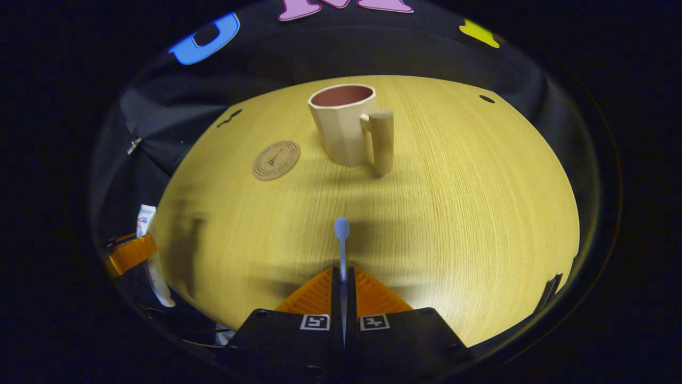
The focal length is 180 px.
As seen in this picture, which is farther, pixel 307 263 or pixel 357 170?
pixel 357 170

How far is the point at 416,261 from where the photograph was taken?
0.148 m

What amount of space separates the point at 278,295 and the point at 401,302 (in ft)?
0.446

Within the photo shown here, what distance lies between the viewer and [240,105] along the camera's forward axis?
49.8 cm

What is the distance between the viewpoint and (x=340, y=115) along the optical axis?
0.489 feet

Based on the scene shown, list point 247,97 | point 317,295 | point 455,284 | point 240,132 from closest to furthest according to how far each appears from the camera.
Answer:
point 317,295, point 455,284, point 240,132, point 247,97

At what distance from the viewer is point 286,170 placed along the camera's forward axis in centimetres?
24.1

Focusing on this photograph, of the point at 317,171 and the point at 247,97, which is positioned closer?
the point at 317,171

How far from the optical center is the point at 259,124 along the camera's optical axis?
1.141ft

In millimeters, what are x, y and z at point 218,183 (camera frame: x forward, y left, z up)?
(265, 233, 28)

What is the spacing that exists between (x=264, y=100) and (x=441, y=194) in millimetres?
589

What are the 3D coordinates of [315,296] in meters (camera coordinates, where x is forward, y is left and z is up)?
(0.093, 0.016, -0.073)

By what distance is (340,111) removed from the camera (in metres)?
0.144

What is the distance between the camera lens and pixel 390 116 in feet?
0.401

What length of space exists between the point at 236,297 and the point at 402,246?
0.215 metres

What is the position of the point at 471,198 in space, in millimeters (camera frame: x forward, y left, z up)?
(166, -160, -2)

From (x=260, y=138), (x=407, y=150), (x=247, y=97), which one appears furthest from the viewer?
(x=247, y=97)

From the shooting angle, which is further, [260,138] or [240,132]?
[240,132]

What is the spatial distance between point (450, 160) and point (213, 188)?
40.2 centimetres

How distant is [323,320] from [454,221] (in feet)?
0.555

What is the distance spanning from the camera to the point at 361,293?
0.099 m

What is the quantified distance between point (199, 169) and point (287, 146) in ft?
0.885

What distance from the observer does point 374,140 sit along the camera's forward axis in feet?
0.488
